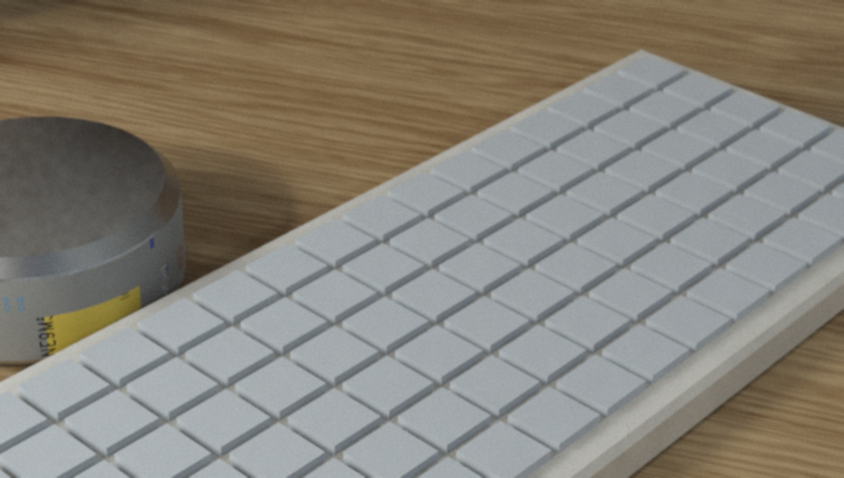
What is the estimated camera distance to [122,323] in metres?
0.44

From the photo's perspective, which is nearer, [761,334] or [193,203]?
[761,334]

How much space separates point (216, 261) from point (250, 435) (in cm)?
10.2

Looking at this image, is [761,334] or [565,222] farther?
[565,222]

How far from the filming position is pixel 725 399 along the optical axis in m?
0.44

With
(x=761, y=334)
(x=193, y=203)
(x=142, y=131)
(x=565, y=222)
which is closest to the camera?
(x=761, y=334)

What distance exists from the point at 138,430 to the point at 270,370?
3.8cm

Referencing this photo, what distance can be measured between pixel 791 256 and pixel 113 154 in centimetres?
19.5

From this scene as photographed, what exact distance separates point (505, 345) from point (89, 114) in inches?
7.95

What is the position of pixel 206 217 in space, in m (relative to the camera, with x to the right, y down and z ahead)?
(-0.066, -0.007, 0.516)

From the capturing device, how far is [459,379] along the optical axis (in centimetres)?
42.0

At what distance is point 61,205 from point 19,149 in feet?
0.11

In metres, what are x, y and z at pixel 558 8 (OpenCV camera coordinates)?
(0.053, -0.090, 0.652)

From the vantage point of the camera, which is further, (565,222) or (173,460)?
(565,222)

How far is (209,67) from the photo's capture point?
603 millimetres

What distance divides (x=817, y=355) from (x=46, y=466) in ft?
0.69

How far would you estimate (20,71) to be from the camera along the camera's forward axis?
0.60 meters

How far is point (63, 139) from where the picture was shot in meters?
0.48

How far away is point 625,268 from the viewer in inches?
18.54

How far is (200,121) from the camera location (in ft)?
1.86

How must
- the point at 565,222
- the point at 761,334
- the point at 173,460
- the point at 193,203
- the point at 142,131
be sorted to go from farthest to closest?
the point at 142,131
the point at 193,203
the point at 565,222
the point at 761,334
the point at 173,460

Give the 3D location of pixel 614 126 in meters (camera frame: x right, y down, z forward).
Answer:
(0.062, -0.036, 0.535)

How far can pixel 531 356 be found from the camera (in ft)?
1.41
